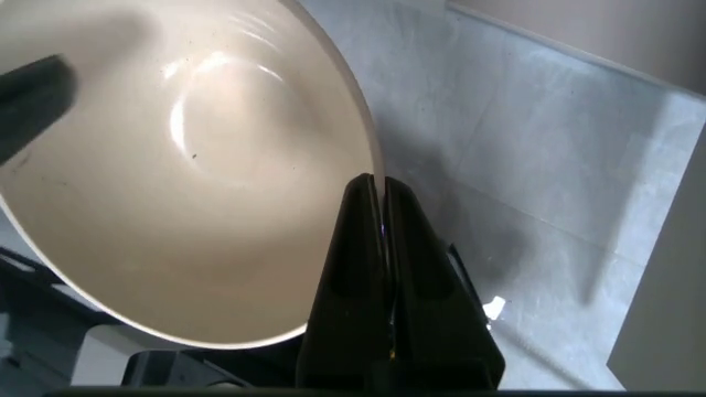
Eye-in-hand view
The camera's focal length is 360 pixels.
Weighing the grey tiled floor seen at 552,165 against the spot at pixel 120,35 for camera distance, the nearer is the spot at pixel 120,35.
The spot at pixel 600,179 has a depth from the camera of 63 cm.
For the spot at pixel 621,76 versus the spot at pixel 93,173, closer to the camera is the spot at pixel 93,173.
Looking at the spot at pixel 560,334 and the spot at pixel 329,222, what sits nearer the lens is the spot at pixel 329,222.
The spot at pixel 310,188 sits 17 cm from the camera.
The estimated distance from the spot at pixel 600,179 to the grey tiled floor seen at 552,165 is 8 cm.
